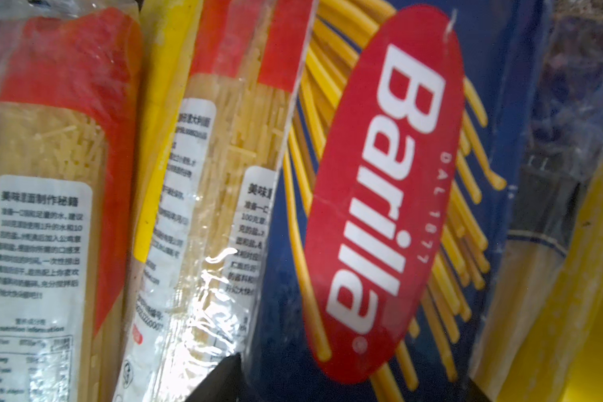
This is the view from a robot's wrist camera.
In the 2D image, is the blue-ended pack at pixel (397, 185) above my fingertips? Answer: Yes.
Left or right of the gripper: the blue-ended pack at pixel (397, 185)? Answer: My answer: right.
